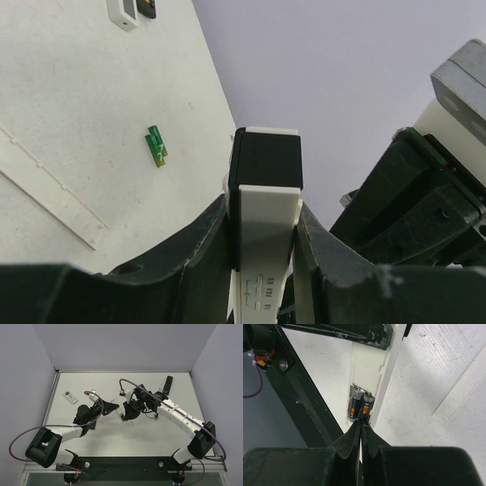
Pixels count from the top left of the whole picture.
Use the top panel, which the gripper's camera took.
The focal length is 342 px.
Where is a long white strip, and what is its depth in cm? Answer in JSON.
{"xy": [48, 187], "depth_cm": 28.3}
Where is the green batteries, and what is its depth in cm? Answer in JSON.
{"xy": [156, 145], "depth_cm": 43.6}
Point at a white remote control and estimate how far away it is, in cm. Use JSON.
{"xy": [264, 231], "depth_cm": 11.6}
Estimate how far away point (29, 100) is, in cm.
28.9
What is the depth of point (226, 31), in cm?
74.6
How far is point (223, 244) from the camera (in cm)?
10.8
